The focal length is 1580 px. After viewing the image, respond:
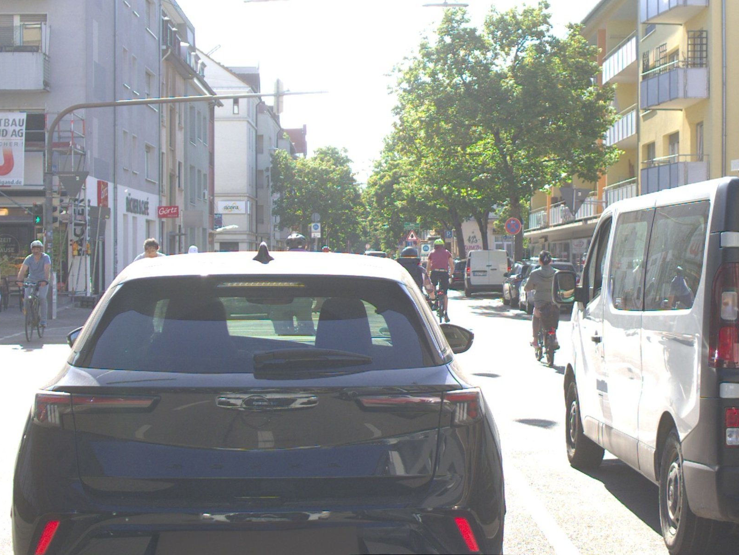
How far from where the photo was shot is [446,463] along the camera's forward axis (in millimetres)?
5410

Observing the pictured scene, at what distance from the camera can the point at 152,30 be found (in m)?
57.2

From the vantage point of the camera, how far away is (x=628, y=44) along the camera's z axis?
2679 inches

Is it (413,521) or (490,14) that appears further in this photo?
(490,14)

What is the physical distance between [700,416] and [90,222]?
132ft

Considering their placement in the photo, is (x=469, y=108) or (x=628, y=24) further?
(x=628, y=24)

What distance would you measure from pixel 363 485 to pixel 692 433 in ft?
11.5

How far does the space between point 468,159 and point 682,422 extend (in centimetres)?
5192

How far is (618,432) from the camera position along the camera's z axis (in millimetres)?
9978

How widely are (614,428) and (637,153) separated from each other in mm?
59035

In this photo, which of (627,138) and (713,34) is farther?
(627,138)

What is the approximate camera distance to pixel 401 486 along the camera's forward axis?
544 cm

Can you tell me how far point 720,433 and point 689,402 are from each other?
579mm

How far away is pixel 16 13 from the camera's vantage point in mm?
46782

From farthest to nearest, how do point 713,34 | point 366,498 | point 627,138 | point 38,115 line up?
point 627,138 > point 713,34 > point 38,115 > point 366,498

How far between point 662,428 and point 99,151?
39.2m

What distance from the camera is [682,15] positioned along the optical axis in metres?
49.2

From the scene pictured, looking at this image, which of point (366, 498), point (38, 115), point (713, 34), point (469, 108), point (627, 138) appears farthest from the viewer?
point (627, 138)

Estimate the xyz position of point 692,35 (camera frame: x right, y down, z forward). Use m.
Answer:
(10.62, -7.90, 52.02)

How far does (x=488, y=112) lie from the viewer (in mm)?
53150

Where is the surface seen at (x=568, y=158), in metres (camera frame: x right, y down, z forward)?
(7.53, -4.46, 59.91)

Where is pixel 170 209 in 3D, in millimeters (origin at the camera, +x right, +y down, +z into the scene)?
(-7767, -2637, 61675)

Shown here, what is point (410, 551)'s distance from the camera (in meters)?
5.37
